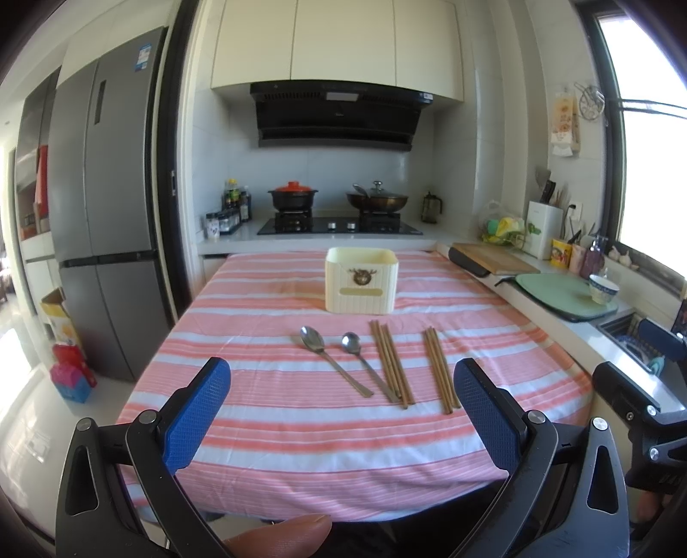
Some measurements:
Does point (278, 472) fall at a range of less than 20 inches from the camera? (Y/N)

Y

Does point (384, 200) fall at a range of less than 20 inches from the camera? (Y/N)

N

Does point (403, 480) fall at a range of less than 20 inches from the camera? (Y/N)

Y

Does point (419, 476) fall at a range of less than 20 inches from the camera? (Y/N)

Y

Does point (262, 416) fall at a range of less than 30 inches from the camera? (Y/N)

Y

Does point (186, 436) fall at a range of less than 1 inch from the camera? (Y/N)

N

